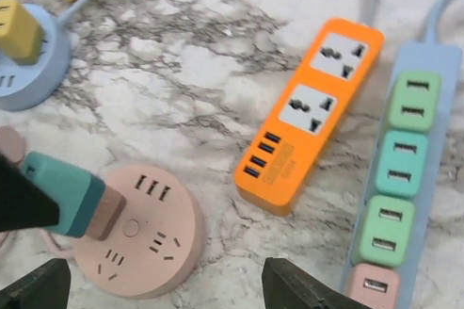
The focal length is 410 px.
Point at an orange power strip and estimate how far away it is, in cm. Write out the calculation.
Location: (289, 142)
Opposite edges: (255, 204), (357, 23)
Size in pixels = √((357 - 255)² + (204 - 23)²) = 208 px
True size ≈ 16.2 cm
Depth = focal length · true size / size in pixels = 410 · 16.2 / 208 = 31.9 cm
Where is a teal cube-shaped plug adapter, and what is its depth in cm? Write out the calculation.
Location: (403, 153)
Opposite edges: (379, 159), (424, 168)
Size in pixels = √((424 - 379)² + (168 - 159)²) = 46 px
True size ≈ 2.5 cm
Depth = focal length · true size / size in pixels = 410 · 2.5 / 46 = 22.3 cm
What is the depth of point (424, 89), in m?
0.248
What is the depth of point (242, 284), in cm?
32.3
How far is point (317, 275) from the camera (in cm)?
30.9
